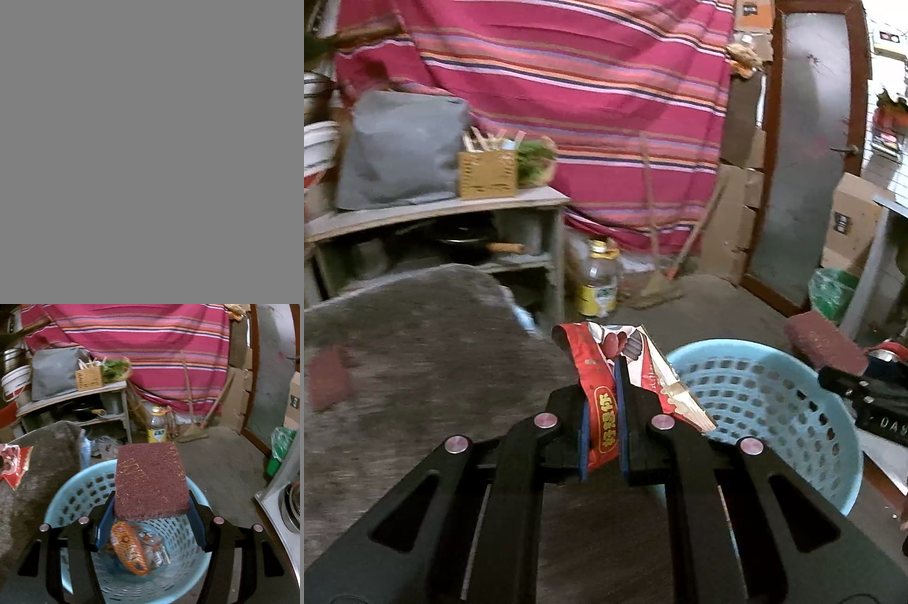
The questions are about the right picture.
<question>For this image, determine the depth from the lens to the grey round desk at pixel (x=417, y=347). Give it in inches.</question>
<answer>Around 10.3 inches.</answer>
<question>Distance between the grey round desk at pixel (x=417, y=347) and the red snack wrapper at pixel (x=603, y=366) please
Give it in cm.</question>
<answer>I'd say 25.7 centimetres.</answer>
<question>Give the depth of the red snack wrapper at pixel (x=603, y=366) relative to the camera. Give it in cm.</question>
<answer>Looks like 10.8 centimetres.</answer>
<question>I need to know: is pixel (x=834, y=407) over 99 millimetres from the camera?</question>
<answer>yep</answer>
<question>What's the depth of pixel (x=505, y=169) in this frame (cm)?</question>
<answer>It's about 65.0 centimetres away.</answer>
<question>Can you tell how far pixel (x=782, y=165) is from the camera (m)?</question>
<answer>The depth is 1.169 metres.</answer>
